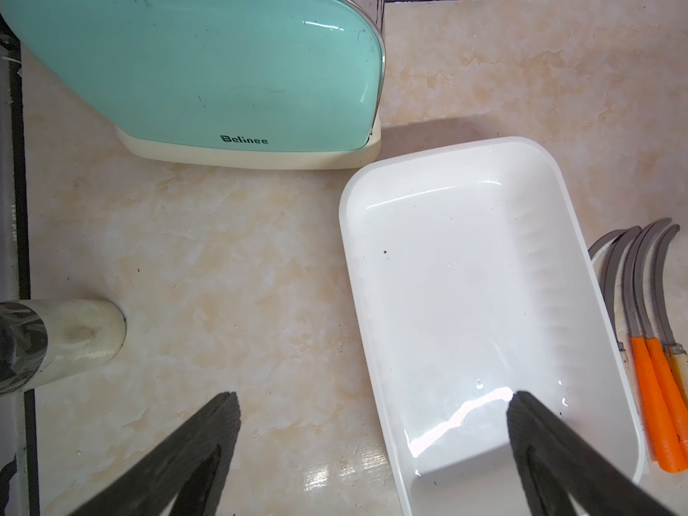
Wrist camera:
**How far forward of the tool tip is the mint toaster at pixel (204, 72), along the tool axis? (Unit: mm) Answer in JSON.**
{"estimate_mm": 166}

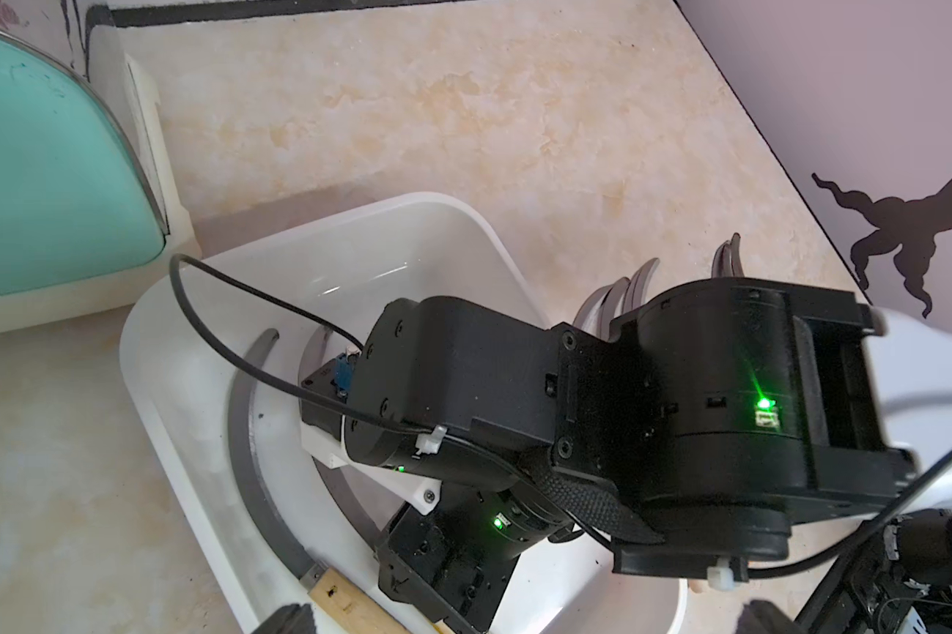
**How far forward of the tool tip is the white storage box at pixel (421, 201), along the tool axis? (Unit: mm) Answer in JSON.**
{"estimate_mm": 313}

